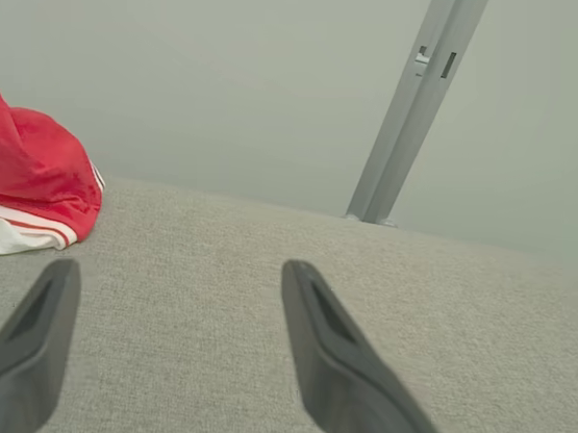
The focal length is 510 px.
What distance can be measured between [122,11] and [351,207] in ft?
1.464

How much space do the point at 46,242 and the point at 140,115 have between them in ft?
1.462

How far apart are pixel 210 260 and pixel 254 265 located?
0.103ft

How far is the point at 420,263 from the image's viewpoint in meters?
0.453

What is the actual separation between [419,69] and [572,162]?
0.295 metres

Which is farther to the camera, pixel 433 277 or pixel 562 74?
pixel 562 74

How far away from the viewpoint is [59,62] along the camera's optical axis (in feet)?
2.165

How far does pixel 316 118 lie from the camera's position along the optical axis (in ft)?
2.514

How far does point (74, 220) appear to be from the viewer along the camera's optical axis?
0.331 meters

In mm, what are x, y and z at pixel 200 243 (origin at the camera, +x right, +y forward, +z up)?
(-64, 371, -19)

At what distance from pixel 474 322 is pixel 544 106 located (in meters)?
0.547

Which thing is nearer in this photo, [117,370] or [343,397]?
[343,397]

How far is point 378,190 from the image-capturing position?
84.4cm

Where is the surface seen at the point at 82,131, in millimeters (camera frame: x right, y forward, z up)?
(-297, 707, 127)

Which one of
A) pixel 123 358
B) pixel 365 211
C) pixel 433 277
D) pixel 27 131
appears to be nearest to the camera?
pixel 123 358

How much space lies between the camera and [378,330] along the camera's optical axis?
1.107ft

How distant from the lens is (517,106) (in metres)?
0.820

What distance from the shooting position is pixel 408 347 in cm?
33.2

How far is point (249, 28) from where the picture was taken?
692 millimetres

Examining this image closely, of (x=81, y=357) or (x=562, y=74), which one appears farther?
(x=562, y=74)

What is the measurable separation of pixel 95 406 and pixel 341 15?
0.621 metres

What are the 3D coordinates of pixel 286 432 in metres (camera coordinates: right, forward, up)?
(-0.001, 0.244, -0.103)

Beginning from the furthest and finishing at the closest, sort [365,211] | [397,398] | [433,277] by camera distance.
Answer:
[365,211] > [433,277] > [397,398]
